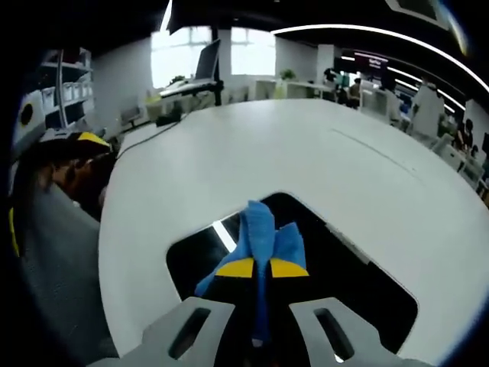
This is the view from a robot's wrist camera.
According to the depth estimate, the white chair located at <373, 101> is 137.8 centimeters from the camera.
